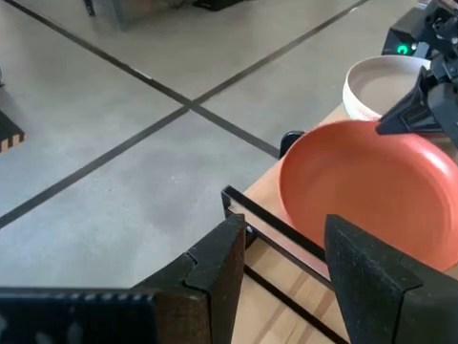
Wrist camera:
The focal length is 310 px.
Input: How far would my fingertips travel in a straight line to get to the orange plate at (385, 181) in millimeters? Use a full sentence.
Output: The straight-line distance between the gripper tips and the orange plate is 284 millimeters.
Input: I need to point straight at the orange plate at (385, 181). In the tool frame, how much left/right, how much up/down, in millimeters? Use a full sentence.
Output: Aligning the claw with the orange plate at (385, 181) in gripper coordinates takes 134 millimeters to the right and 74 millimeters down.
